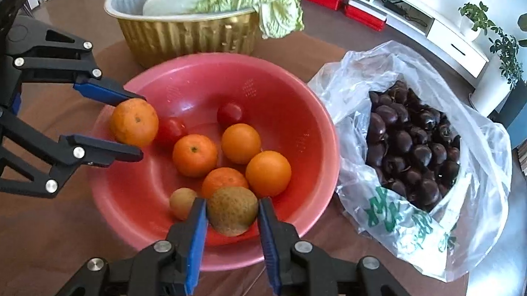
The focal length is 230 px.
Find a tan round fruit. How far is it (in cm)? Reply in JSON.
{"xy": [231, 210], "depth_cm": 10.9}
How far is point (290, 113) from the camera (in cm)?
20.1
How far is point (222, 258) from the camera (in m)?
0.12
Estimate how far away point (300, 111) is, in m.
0.19
